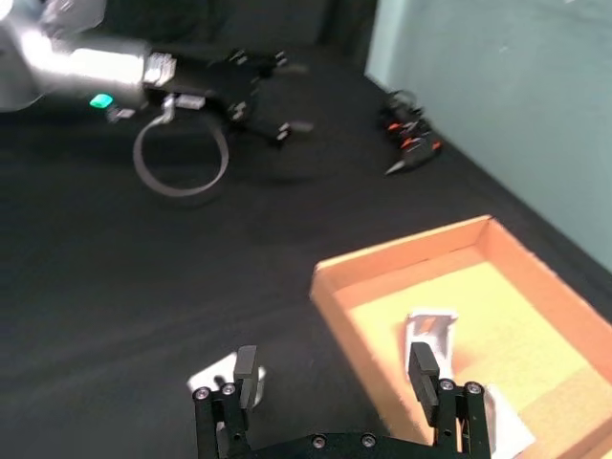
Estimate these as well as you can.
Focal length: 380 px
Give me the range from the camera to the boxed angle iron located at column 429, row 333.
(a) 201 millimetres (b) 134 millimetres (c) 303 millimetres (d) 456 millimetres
(c) 303 millimetres
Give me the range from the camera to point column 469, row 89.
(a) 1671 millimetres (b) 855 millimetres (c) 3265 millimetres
(b) 855 millimetres
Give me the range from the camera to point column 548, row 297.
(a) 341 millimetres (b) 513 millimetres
(a) 341 millimetres
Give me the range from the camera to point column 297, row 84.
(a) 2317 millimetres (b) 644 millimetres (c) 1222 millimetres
(b) 644 millimetres
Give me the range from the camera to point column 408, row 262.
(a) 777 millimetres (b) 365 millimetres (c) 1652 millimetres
(b) 365 millimetres
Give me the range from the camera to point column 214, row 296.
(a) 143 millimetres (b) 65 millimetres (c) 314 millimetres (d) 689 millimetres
(c) 314 millimetres
